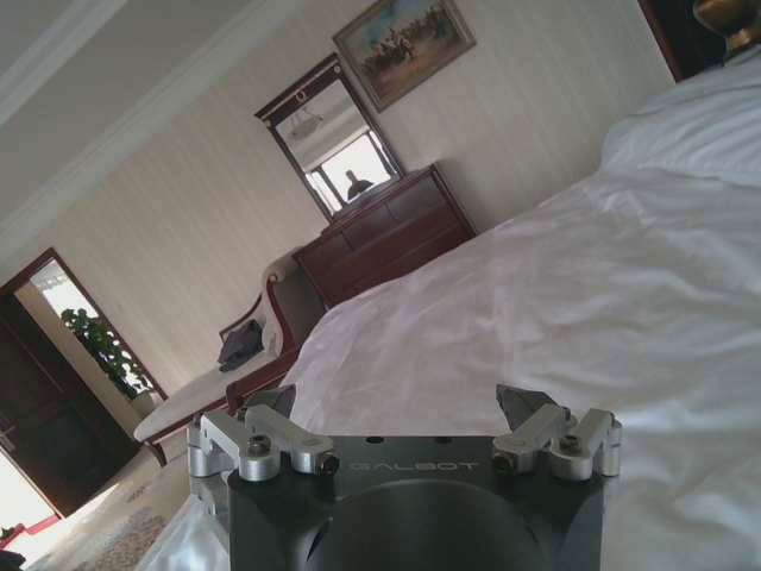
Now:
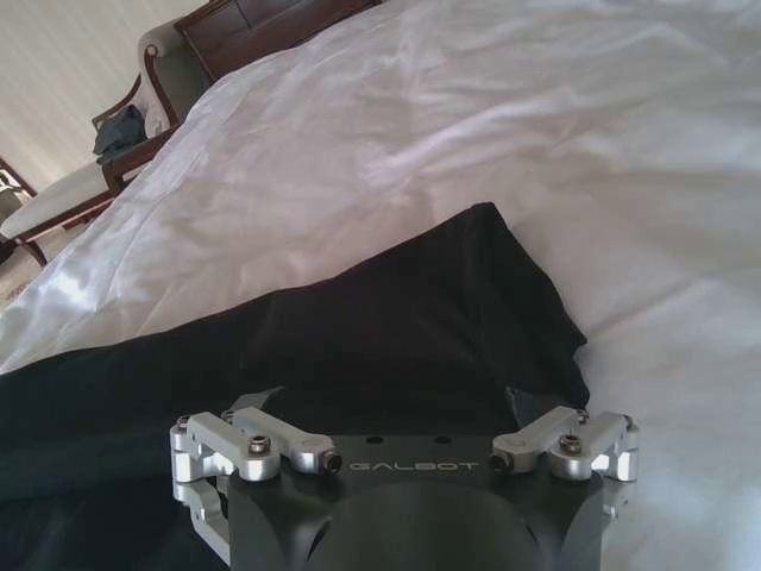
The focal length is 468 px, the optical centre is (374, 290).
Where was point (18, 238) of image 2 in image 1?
[146, 441]
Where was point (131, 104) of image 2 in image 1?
[252, 318]
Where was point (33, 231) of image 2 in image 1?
[160, 434]
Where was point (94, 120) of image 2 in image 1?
[221, 332]
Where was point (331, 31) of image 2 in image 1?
[427, 271]
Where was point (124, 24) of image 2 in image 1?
[252, 256]
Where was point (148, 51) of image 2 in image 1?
[270, 279]
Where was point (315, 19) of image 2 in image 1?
[409, 239]
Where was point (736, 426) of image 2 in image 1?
out of view
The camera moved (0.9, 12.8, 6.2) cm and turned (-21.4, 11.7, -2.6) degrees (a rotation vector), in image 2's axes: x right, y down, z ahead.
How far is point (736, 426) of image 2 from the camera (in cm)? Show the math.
Match in image 1: out of view, so can't triangulate
Depth ~ 16.9 cm
